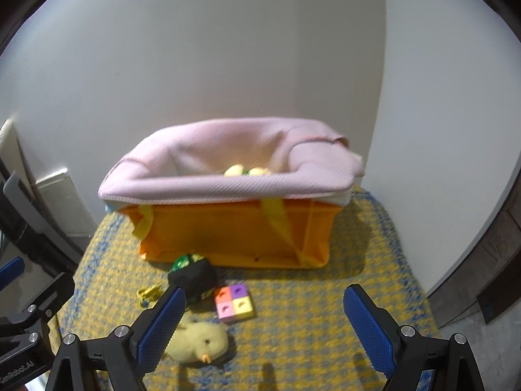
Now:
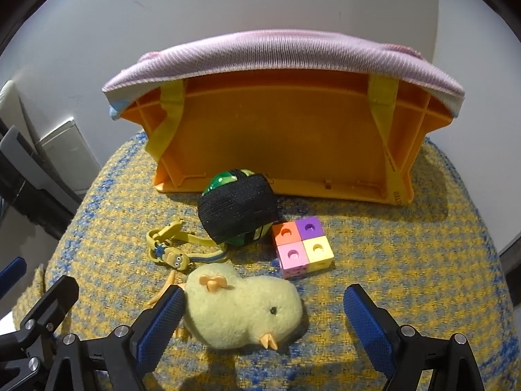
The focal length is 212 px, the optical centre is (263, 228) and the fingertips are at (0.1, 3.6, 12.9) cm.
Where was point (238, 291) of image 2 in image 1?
[188, 330]
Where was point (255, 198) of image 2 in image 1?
[199, 276]
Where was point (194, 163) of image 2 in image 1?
[166, 242]
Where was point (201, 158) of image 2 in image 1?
[170, 240]
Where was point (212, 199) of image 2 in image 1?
[174, 277]
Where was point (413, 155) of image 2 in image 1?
[317, 235]
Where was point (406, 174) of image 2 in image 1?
[318, 246]
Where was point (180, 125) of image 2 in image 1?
[154, 223]
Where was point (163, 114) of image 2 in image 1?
[142, 216]
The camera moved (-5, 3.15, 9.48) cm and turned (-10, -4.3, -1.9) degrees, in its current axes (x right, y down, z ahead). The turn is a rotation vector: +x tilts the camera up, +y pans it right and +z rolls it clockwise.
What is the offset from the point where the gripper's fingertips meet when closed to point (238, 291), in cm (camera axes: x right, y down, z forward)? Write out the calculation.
Match in image 1: (188, 330)
Lens distortion: too large to triangulate
Depth by eye ≈ 11.1 cm
Right of the camera = (x − centre x) × depth ÷ focal length = (238 − 263) × 11.1 ÷ 212 = -1.3 cm
Down from the camera = (y − centre y) × depth ÷ focal length = (291 − 228) × 11.1 ÷ 212 = 3.3 cm
Offset = (right, down, depth) − fingertips = (-1.3, 3.3, 11.1) − (0.1, 3.6, 12.9) = (-1.4, -0.3, -1.8) cm
Between the fingers? yes
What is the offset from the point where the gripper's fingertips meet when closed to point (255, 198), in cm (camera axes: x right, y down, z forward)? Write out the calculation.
Match in image 1: (199, 276)
Lens distortion: too large to triangulate
Depth by eye ≈ 14.4 cm
Right of the camera = (x − centre x) × depth ÷ focal length = (255 − 263) × 14.4 ÷ 212 = -0.5 cm
Down from the camera = (y − centre y) × depth ÷ focal length = (198 − 228) × 14.4 ÷ 212 = -2.0 cm
Offset = (right, down, depth) − fingertips = (-0.5, -2.0, 14.4) − (0.1, 3.6, 12.9) = (-0.6, -5.6, 1.5) cm
Between the fingers? no
